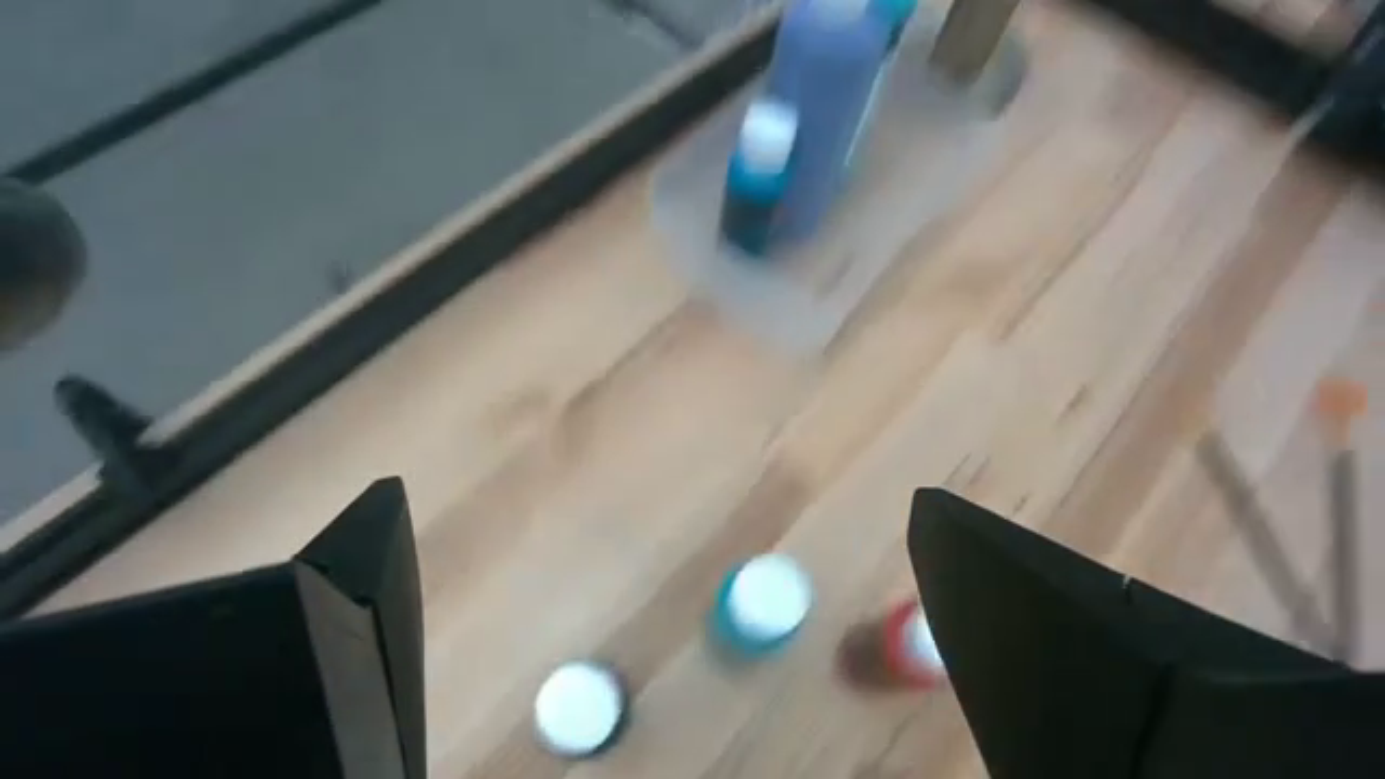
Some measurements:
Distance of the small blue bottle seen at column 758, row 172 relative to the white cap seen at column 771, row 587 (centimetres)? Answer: Around 21.1 cm.
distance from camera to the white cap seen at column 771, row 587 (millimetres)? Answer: About 248 mm.
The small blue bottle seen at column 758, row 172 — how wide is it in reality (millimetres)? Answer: 33 mm
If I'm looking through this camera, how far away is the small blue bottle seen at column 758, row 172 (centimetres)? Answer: 35.6 cm, roughly.
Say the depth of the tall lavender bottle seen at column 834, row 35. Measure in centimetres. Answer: Depth: 31.6 cm.
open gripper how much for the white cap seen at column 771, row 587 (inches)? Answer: I'd estimate 1.1 in.
